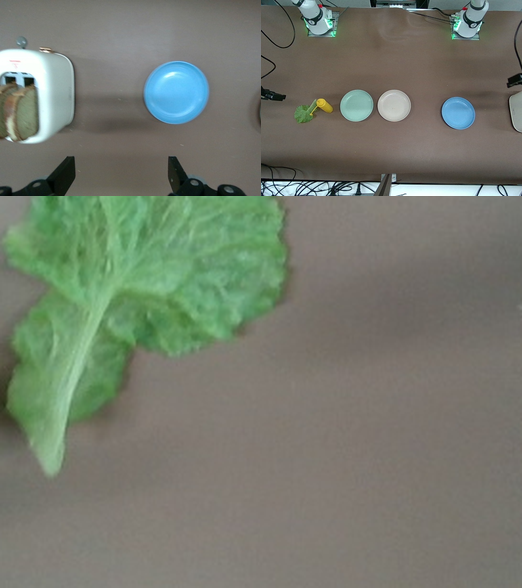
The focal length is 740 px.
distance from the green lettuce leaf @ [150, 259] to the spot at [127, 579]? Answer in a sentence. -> In the real scene, the green lettuce leaf @ [150, 259] and the spot at [127, 579] are separated by 0.195 m, point to point.
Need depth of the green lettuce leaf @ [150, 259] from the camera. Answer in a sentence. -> In camera coordinates, the green lettuce leaf @ [150, 259] has a depth of 0.326 m.
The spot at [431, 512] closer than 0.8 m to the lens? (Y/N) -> Y
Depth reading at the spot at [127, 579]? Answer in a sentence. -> The spot at [127, 579] lies at roughly 0.426 m from the camera.
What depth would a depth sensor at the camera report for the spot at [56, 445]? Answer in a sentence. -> Looking through the camera, the spot at [56, 445] is about 0.342 m away.
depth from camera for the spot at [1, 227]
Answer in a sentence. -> The depth of the spot at [1, 227] is 0.341 m.
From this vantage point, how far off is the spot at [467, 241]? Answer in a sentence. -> The range from the camera to the spot at [467, 241] is 0.344 m.
